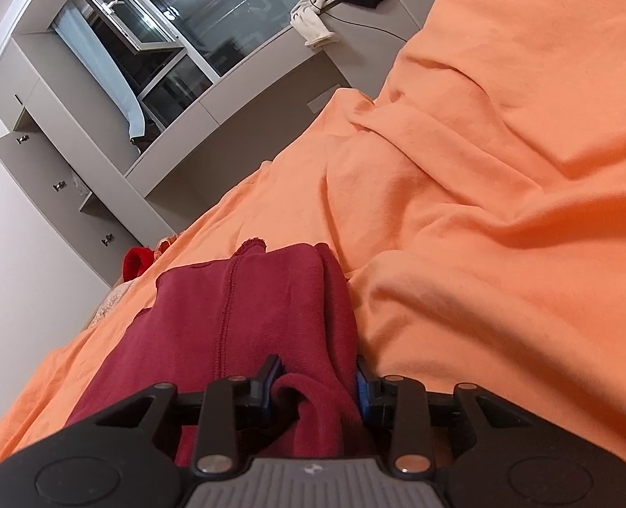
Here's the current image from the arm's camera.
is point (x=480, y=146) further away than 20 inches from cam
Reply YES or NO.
NO
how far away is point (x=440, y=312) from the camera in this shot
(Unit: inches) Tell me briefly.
Estimated at 5.2 inches.
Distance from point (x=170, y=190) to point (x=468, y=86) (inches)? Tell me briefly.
It comes to 88.3 inches.
